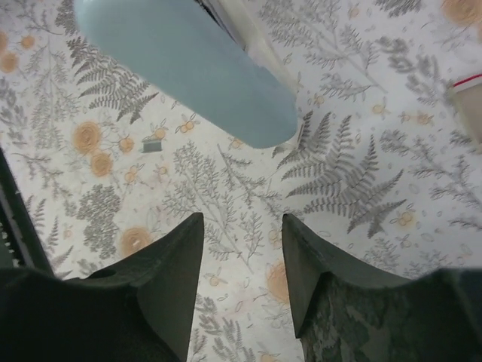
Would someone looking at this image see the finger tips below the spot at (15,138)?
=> Yes.
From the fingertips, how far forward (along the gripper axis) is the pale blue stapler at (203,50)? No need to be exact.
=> 12 mm.
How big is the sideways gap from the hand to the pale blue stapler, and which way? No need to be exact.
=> Left 12 mm.
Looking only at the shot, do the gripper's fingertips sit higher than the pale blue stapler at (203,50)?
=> No.
